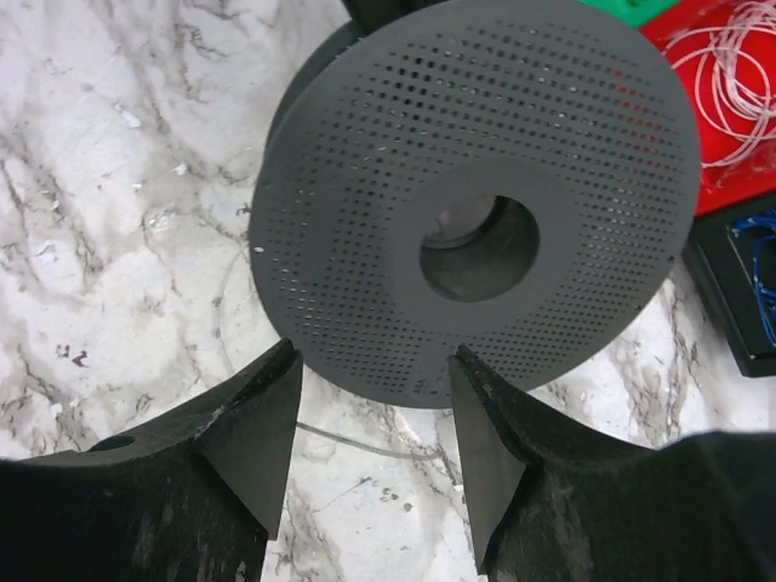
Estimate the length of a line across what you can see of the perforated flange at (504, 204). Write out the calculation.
Real size ≈ 18.5 cm
Edges: (252, 204), (695, 204)
Apparent size = 695 - 252 = 443 px
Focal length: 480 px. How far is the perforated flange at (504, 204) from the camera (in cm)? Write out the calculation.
Depth = focal length × real size / apparent size = 480 × 18.5 / 443 = 20.0 cm
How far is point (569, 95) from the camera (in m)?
0.170
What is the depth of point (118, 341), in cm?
29.5
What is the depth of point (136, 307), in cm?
29.5
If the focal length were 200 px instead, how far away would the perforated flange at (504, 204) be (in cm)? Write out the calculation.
Depth = focal length × real size / apparent size = 200 × 18.5 / 443 = 8.4 cm
